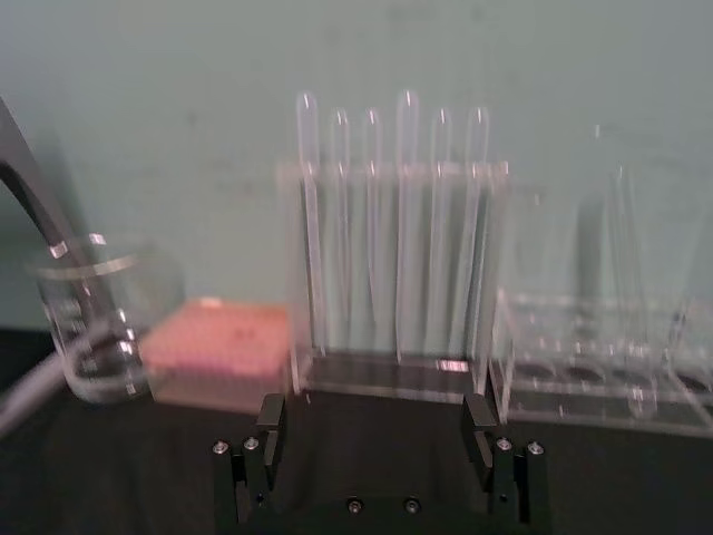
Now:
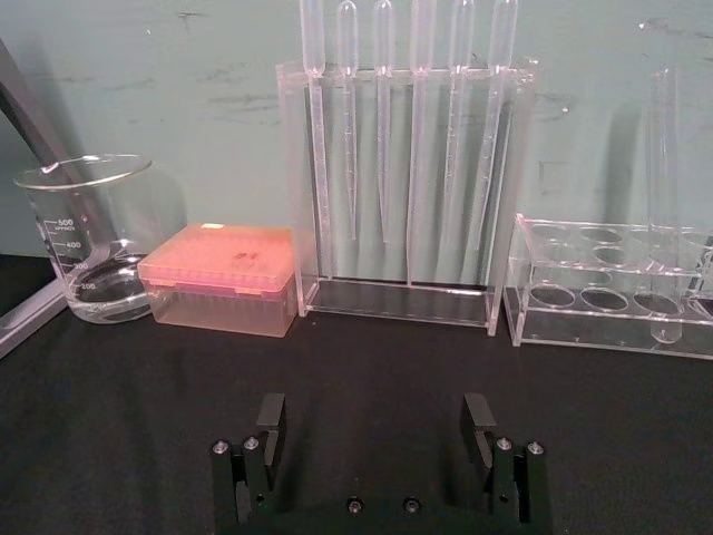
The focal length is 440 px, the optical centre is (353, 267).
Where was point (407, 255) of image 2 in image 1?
[396, 331]
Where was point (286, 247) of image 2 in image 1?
[282, 324]
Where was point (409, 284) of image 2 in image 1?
[399, 360]
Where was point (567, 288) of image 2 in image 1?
[548, 362]
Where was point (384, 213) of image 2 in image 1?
[375, 291]
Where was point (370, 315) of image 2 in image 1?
[362, 391]
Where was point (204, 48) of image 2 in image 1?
[210, 144]
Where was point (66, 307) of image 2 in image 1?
[64, 385]
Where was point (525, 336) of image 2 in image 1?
[511, 406]
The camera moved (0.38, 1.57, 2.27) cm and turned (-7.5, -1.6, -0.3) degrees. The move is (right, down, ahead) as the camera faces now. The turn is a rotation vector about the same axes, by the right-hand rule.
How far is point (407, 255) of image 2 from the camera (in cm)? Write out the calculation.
In image 1: (396, 331)
Lens distortion: small
Without the rotation = (396, 331) rotated by (7.5, 1.6, 0.3) degrees = (408, 273)
Disparity in y = 273 - 255 = 18 px
Pixels from centre = 273 - 267 = 6 px
Depth = (focal length * move down - pixels from centre * move ahead) / disparity = (440 * 1.57 - 6 * 2.27) / 18 = (690.8 - 13.62) / 18 = 677.18 / 18 = 37.6 cm
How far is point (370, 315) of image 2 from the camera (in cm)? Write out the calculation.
In image 1: (362, 391)
Lens distortion: small
Without the rotation = (362, 391) rotated by (7.5, 1.6, 0.3) degrees = (373, 331)
Disparity in y = 331 - 315 = 16 px
Pixels from centre = 331 - 267 = 64 px
Depth = (focal length * move down - pixels from centre * move ahead) / disparity = (440 * 1.57 - 64 * 2.27) / 16 = (690.8 - 145.28) / 16 = 545.52 / 16 = 34.1 cm
